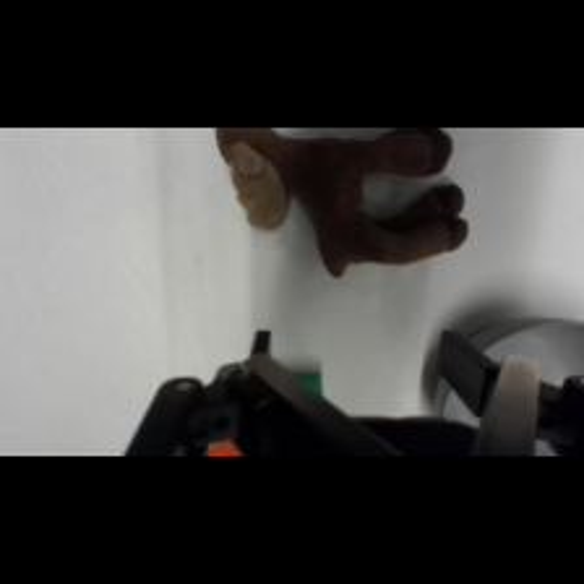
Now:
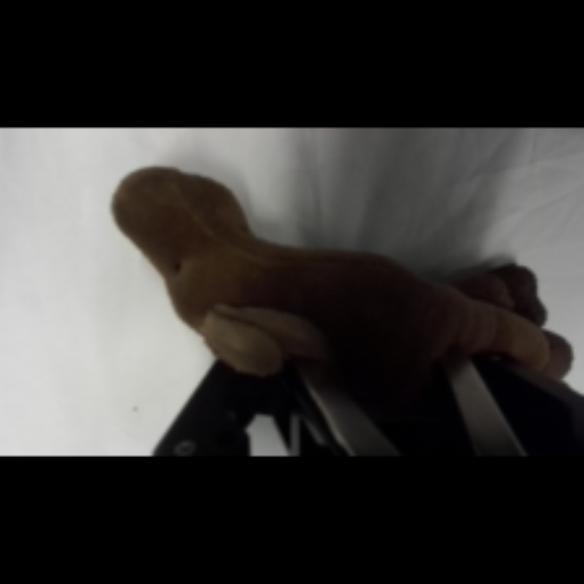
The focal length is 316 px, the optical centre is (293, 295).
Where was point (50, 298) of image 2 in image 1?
[147, 202]
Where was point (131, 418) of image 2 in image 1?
[198, 263]
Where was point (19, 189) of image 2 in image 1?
[123, 146]
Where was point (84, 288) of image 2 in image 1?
[162, 193]
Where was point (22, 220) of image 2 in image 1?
[126, 162]
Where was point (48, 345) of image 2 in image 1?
[150, 229]
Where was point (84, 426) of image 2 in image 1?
[175, 272]
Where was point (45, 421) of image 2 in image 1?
[155, 272]
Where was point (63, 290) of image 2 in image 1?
[152, 197]
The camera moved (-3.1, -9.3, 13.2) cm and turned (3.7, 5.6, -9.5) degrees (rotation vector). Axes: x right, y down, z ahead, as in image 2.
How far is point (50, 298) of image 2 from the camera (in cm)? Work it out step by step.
In image 1: (147, 202)
Lens distortion: small
Corrected for the turn = (147, 202) rotated by (-3.7, -5.6, 9.5) degrees = (128, 194)
Disparity in y = 194 - 298 = -104 px
Pixels from centre = 194 - 295 = -101 px
Depth = (focal length * move down - pixels from centre * move ahead) / disparity = (316 * (-9.3) - (-101) * 13.2) / (-104) = (-2938.8 - (-1333.2)) / (-104) = -1605.6 / (-104) = 15.4 cm
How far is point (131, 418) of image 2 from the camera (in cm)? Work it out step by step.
In image 1: (198, 263)
Lens distortion: small
Corrected for the turn = (198, 263) rotated by (-3.7, -5.6, 9.5) degrees = (169, 264)
Disparity in y = 264 - 418 = -154 px
Pixels from centre = 264 - 295 = -31 px
Depth = (focal length * move down - pixels from centre * move ahead) / disparity = (316 * (-9.3) - (-31) * 13.2) / (-154) = (-2938.8 - (-409.2)) / (-154) = -2529.6 / (-154) = 16.4 cm
